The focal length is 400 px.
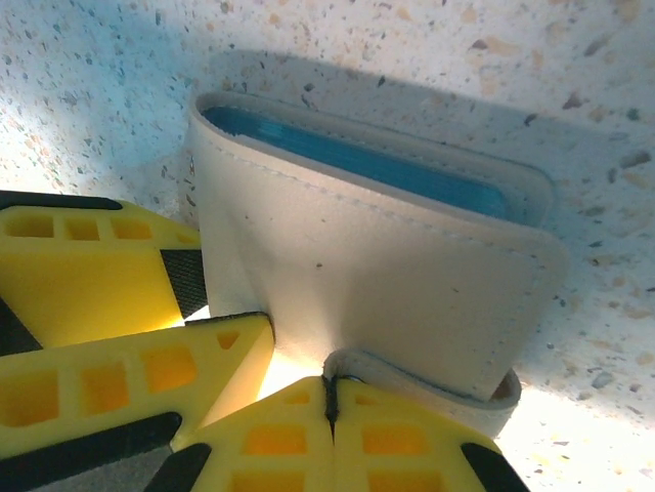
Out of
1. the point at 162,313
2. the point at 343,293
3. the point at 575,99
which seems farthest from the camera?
the point at 162,313

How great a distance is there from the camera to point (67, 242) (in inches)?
3.86

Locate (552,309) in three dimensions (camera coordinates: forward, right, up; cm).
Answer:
(7.8, 4.4, -1.2)

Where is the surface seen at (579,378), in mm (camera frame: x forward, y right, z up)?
(83, 53, -27)

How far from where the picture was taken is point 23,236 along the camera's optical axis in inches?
3.96

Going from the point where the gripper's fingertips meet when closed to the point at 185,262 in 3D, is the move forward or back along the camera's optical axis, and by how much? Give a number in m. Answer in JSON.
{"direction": "forward", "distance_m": 0.020}

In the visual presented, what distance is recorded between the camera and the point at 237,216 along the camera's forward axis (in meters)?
0.09

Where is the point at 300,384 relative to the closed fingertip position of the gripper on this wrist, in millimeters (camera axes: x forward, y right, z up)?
(-7, -7, 6)

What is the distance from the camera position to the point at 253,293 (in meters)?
0.10

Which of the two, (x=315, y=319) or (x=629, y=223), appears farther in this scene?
(x=315, y=319)

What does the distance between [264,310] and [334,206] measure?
40mm

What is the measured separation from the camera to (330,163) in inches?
3.38

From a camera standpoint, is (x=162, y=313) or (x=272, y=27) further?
(x=162, y=313)

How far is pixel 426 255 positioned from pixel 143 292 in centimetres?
8.3

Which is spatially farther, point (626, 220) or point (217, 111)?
point (217, 111)

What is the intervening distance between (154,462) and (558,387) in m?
0.08

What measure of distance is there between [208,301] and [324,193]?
0.201 ft

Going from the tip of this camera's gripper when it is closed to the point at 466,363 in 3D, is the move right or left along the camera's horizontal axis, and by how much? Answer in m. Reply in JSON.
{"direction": "right", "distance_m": 0.024}

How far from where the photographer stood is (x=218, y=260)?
0.328 feet

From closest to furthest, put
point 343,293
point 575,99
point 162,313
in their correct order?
point 575,99, point 343,293, point 162,313

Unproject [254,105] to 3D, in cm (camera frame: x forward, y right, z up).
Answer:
(9.0, -1.7, 3.3)

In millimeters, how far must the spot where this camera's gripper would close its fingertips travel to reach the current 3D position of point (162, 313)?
60

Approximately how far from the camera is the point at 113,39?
0.10 metres

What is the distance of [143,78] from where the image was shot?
10.4cm

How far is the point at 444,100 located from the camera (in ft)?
0.23

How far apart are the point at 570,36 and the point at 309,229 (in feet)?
0.17

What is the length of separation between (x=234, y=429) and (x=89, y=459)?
0.02 metres
